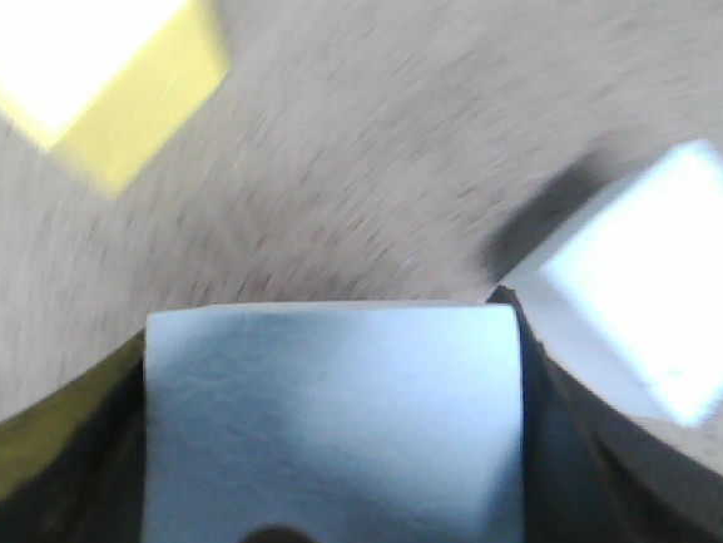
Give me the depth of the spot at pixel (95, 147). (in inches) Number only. 8.0
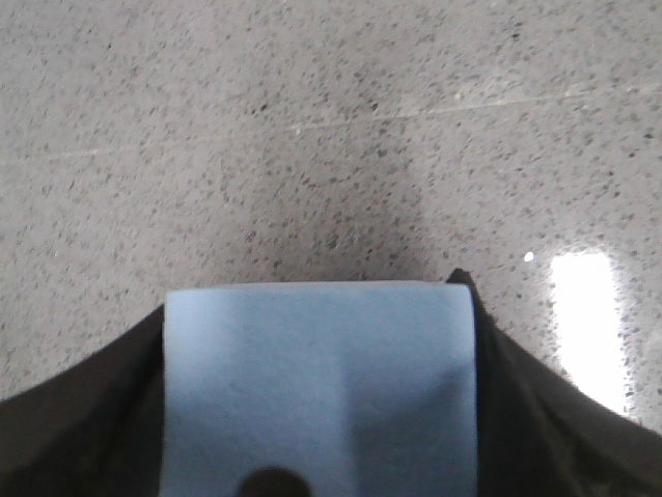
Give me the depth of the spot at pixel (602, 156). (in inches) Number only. 8.0
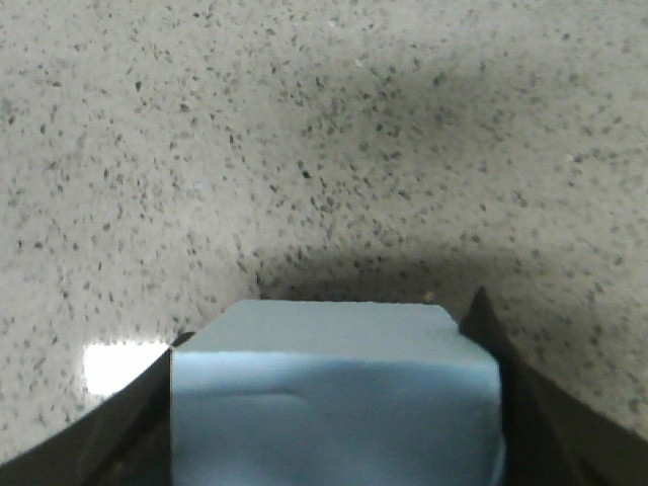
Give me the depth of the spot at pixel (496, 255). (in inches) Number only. 6.3
